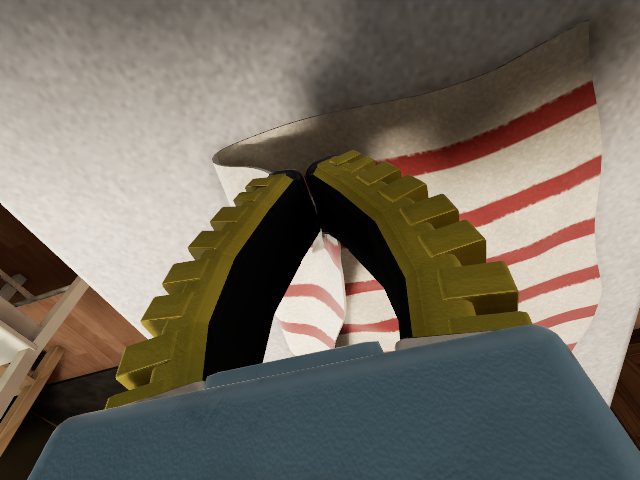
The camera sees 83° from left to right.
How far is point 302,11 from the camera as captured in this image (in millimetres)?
151

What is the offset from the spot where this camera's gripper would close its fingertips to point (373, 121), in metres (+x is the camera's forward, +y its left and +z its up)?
(0.040, -0.029, 0.043)

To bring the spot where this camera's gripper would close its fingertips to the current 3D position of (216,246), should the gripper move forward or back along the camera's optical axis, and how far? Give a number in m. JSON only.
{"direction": "back", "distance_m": 0.035}

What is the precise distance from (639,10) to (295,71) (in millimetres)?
151

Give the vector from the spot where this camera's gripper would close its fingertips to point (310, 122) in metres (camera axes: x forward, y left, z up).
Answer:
(0.040, 0.002, 0.043)

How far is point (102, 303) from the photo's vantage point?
151.9 centimetres

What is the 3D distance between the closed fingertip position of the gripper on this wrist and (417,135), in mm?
80

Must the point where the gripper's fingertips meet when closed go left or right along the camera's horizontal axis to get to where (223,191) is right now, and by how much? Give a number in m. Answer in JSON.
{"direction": "left", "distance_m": 0.052}

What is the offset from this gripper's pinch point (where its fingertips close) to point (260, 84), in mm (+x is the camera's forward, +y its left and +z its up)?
(29, 25, 57)

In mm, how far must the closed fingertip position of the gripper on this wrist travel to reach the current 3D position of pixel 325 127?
58

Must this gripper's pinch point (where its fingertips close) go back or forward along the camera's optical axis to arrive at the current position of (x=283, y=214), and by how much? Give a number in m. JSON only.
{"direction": "back", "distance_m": 0.019}

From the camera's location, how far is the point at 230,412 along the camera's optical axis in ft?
0.166

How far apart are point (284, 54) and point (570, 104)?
14.2 cm

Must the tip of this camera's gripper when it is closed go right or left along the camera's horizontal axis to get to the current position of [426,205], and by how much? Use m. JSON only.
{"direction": "right", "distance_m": 0.029}

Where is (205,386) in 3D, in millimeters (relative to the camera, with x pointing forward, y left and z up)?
(62, 20, -25)

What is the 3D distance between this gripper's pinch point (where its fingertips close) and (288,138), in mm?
59

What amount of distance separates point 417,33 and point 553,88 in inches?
2.89

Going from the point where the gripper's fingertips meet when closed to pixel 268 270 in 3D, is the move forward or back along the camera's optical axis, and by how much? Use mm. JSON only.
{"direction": "back", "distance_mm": 27}

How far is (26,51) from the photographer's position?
0.157 metres

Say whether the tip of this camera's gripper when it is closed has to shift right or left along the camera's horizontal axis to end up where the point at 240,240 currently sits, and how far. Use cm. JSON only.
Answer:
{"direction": "left", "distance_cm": 2.1}
